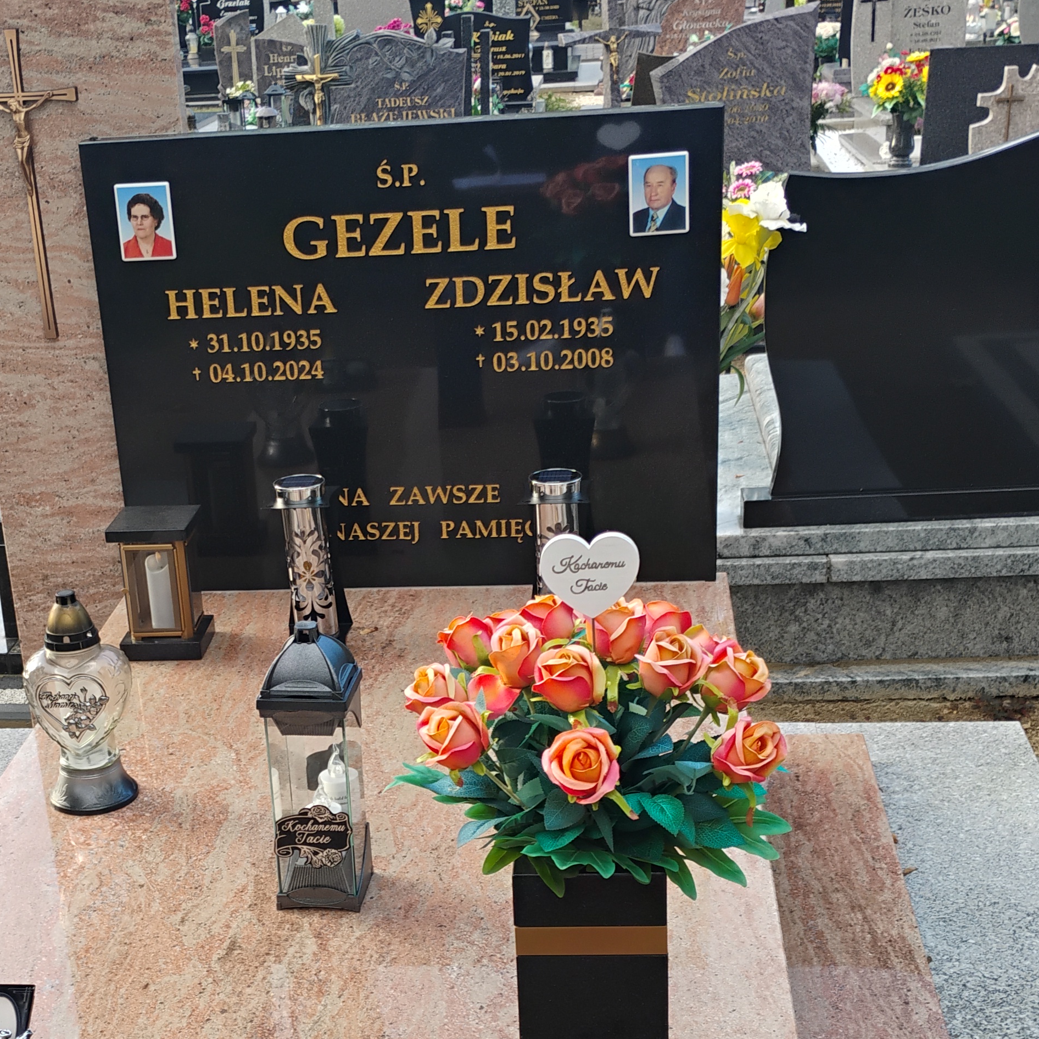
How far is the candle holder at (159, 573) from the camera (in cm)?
287.3
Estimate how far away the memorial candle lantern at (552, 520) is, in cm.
288.7
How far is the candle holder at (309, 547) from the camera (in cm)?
286.9
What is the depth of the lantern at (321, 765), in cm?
208.1
